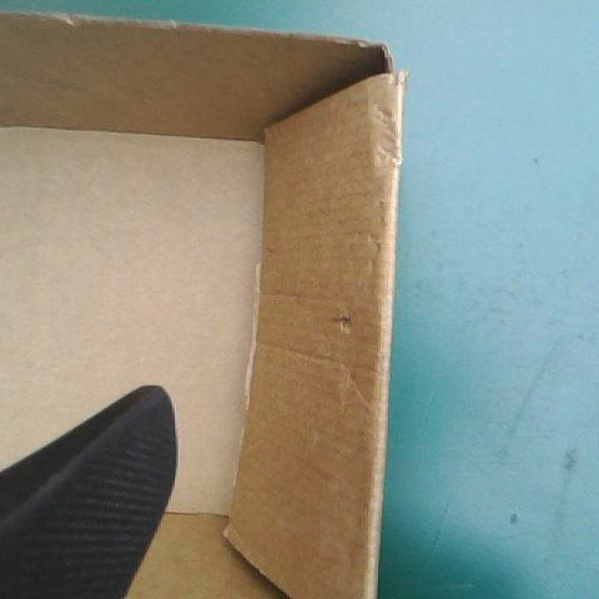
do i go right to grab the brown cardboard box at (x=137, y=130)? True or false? False.
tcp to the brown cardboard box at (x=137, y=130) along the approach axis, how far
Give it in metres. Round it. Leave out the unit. 0.19
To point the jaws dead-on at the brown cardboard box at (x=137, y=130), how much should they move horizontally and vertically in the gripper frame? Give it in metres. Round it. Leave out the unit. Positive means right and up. -0.12, 0.03
